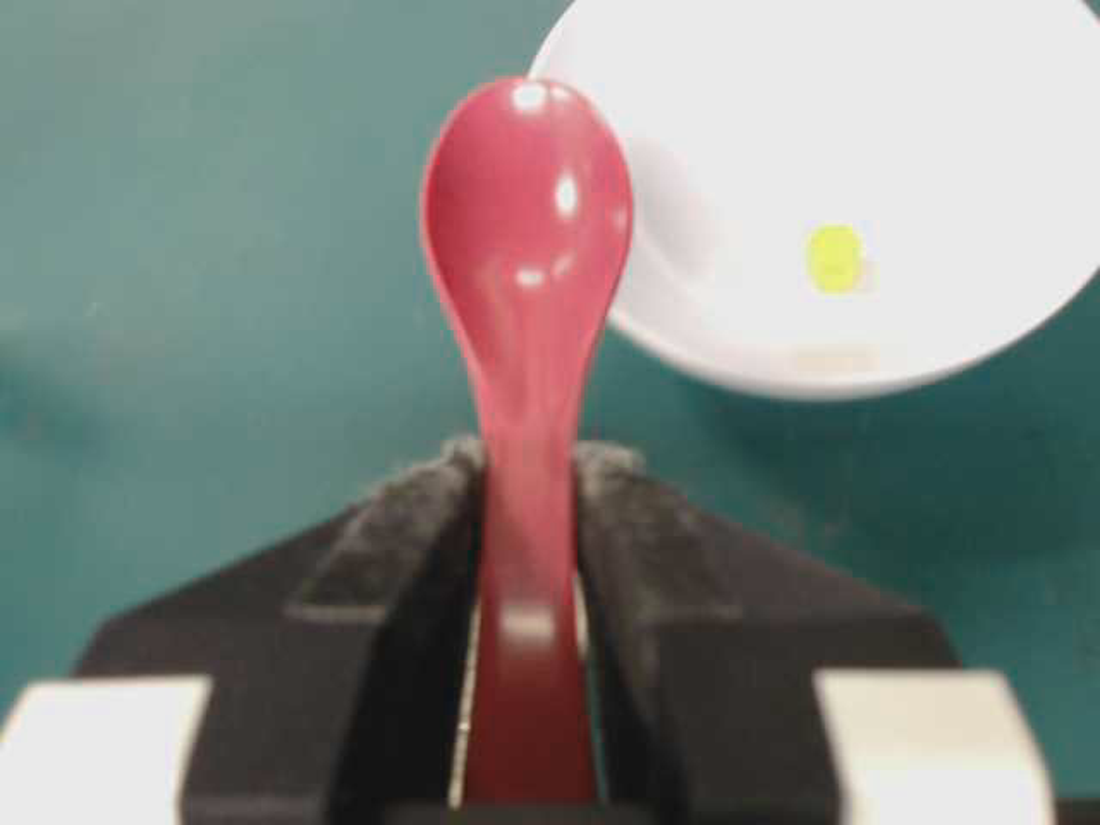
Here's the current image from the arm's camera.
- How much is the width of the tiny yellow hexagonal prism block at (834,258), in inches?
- 0.6 in.
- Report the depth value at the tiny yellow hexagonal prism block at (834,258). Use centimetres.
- 31.1 cm.
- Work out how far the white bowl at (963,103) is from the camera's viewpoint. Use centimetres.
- 32.7 cm.
